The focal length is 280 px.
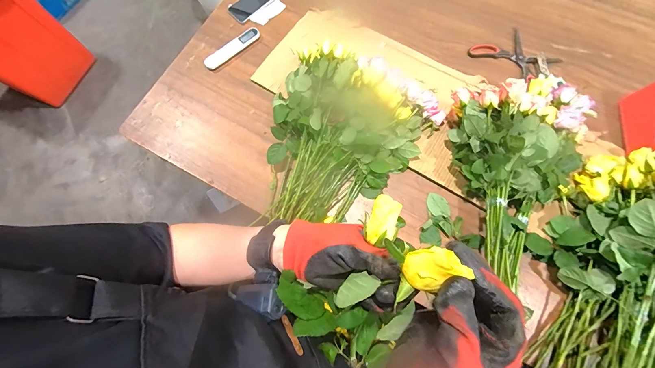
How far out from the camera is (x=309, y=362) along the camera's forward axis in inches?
15.92

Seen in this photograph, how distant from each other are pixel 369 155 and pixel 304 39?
41.2 centimetres

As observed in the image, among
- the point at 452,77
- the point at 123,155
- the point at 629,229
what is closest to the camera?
the point at 629,229

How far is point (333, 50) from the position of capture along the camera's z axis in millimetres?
693

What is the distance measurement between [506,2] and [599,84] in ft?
1.144

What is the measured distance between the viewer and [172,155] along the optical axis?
732 millimetres

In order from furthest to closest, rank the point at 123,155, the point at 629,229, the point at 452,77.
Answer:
the point at 123,155, the point at 452,77, the point at 629,229

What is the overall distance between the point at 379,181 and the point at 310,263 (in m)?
0.414

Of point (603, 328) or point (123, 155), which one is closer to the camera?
point (603, 328)

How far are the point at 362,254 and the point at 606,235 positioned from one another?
60.9 cm

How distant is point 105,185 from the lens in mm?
1500

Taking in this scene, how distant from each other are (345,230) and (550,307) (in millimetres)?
595

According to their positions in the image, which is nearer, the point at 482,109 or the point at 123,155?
the point at 482,109

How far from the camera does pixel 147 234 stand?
33.4 cm

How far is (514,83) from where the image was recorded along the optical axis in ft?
1.876

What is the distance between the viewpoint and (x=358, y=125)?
25.34 inches

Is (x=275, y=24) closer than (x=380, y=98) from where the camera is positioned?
No

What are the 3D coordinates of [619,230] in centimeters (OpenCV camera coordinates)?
(57.2, 9.0, 55.3)

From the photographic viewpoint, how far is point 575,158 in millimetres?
608

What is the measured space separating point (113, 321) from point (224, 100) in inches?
25.53

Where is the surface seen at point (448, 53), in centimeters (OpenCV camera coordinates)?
(34.5, -37.1, 80.3)

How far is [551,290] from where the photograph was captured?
0.609m

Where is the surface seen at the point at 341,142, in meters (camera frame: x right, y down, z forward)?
(0.032, -0.093, 0.637)
